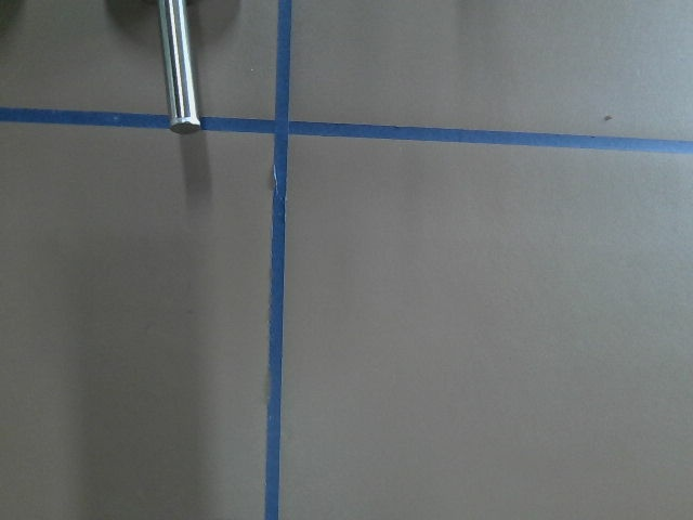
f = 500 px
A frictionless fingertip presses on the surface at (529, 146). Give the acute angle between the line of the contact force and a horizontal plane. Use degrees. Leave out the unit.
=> 90
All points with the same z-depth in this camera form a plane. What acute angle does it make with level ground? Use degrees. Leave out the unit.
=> 6
